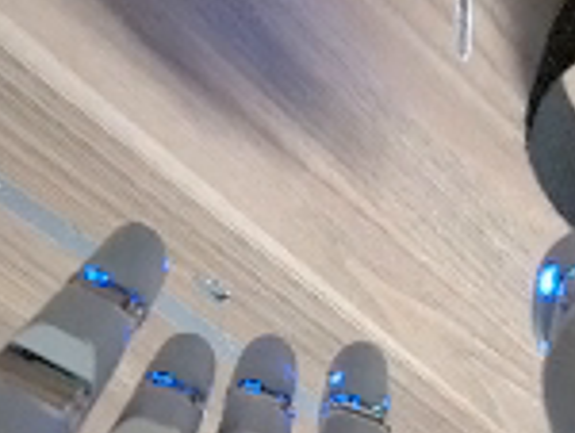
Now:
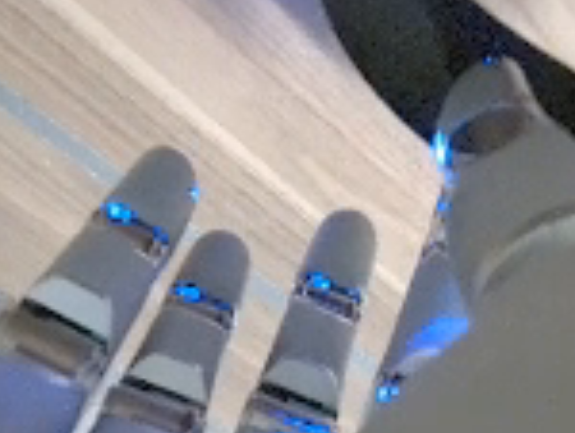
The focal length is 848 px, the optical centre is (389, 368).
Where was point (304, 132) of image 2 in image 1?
[353, 235]
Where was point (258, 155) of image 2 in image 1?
[305, 261]
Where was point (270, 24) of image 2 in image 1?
[332, 139]
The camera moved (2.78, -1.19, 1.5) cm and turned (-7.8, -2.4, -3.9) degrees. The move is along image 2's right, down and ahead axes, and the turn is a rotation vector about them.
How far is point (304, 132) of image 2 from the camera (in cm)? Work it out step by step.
In image 1: (353, 235)
Lens distortion: small, but non-square pixels can throw off triangulation
Depth ≈ 24.0 cm
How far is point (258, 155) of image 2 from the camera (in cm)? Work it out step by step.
In image 1: (305, 261)
Lens distortion: small, but non-square pixels can throw off triangulation
Depth ≈ 26.2 cm
